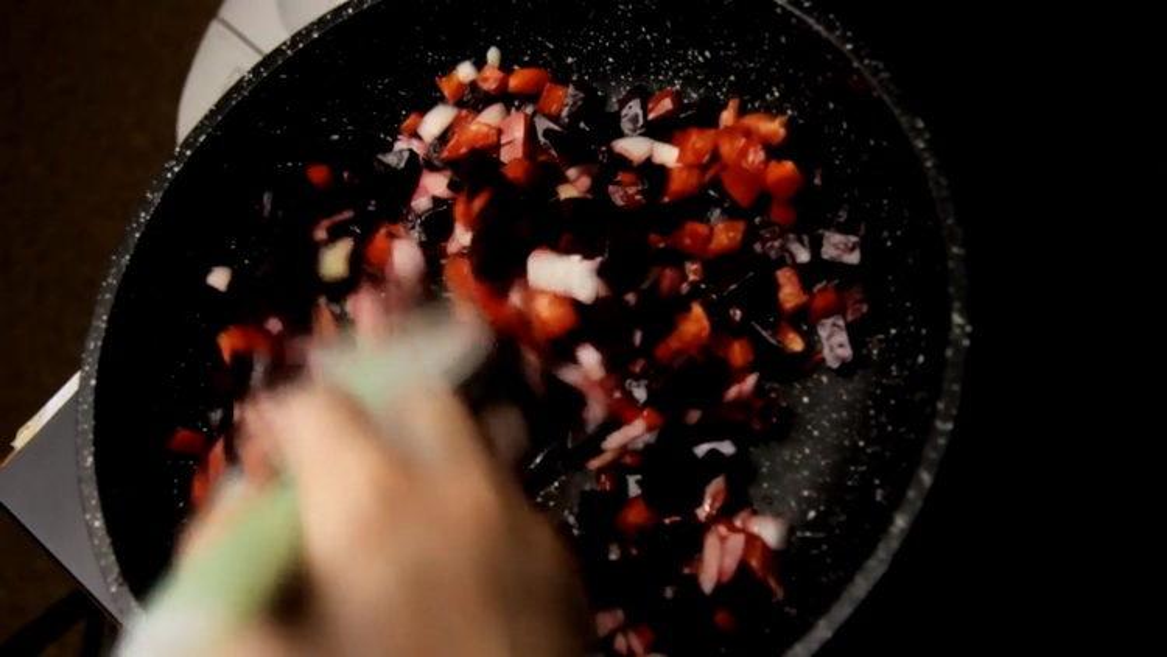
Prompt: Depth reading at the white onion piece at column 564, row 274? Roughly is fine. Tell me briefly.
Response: 437 mm, roughly.

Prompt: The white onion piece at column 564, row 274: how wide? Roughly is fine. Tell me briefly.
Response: 12 mm wide.

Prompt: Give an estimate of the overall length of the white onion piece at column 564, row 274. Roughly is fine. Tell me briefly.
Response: I'd guess 24 mm.

